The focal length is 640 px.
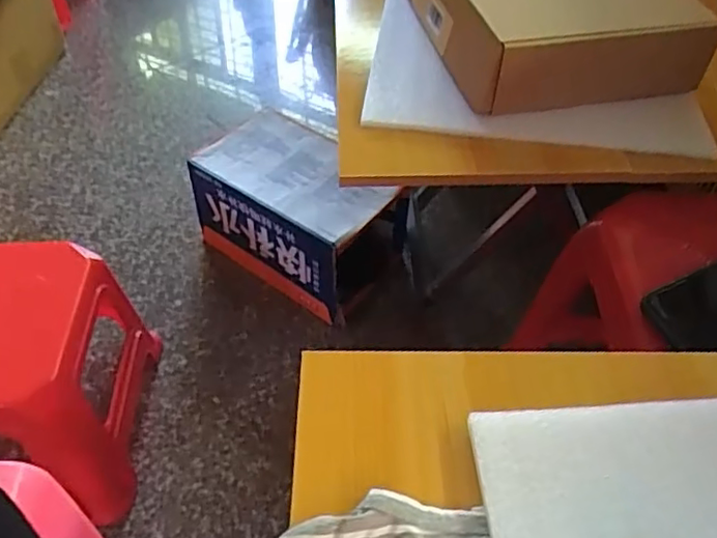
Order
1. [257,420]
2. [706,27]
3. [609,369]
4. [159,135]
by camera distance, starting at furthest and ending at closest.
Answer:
[159,135] > [257,420] > [706,27] > [609,369]

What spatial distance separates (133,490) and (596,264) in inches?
27.71

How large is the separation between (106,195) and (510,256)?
2.784 feet

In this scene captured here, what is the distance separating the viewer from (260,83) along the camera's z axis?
1.739 meters

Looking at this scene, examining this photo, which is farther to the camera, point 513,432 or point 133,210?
point 133,210

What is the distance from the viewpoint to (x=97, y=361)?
1.078m

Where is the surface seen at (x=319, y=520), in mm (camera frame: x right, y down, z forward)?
(-21, 136, 364)

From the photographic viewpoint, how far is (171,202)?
131.5cm

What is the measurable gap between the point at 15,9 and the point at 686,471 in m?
1.465

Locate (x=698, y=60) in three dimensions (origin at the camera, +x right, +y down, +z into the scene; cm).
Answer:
(37.9, -23.2, 67.9)

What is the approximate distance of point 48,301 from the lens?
0.831 meters

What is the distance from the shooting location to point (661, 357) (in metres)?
0.443

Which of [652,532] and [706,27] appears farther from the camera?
[706,27]

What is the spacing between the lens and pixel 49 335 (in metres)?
0.801

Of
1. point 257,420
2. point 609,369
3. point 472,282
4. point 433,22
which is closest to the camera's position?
point 609,369

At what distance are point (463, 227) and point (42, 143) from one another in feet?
3.182

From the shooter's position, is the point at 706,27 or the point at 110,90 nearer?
the point at 706,27

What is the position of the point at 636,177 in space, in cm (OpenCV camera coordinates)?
(29.4, -9.7, 65.8)

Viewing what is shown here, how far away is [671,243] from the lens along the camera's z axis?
0.658m

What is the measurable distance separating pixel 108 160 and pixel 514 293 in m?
0.940

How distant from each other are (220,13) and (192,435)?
1909 mm

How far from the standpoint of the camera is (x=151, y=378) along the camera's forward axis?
1056 millimetres

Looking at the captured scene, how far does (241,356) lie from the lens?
109.2 centimetres
